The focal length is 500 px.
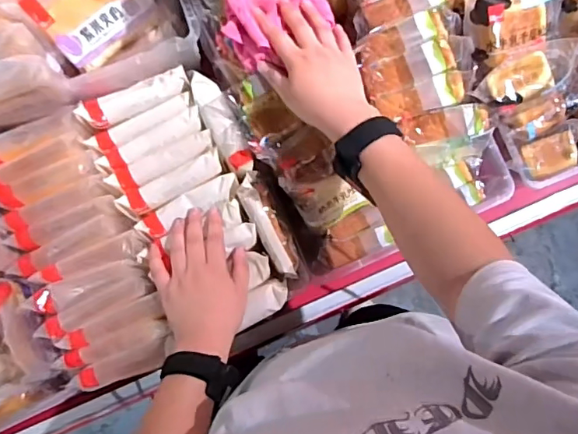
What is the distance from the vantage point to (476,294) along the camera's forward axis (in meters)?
0.36

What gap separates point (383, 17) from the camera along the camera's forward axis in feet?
1.90

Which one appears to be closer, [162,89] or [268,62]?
[268,62]

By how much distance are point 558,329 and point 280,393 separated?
232 millimetres

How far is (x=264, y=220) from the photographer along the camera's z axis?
1.928ft

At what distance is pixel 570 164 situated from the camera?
59.9 cm

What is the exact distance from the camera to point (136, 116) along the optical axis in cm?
63.1

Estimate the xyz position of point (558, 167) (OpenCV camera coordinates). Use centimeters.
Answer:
(34.8, -6.5, 60.2)

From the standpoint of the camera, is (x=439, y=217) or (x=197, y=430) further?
(x=197, y=430)

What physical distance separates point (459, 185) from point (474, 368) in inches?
15.39

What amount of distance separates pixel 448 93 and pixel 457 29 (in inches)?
3.07

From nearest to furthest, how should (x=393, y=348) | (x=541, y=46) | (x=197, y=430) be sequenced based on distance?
1. (x=393, y=348)
2. (x=197, y=430)
3. (x=541, y=46)

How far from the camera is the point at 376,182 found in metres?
0.45

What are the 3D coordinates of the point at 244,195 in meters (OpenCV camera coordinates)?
(-0.047, -0.024, 0.600)

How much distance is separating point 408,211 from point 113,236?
355 mm

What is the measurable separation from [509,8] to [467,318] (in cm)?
38.5

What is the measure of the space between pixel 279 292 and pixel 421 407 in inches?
12.02

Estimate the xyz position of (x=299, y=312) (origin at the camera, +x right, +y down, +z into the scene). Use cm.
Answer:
(1.9, 14.1, 73.7)

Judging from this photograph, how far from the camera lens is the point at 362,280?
0.73 metres

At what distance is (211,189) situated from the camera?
2.035 feet

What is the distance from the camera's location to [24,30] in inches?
22.46

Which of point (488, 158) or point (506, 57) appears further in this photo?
point (488, 158)

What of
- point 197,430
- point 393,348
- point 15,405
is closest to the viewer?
point 393,348
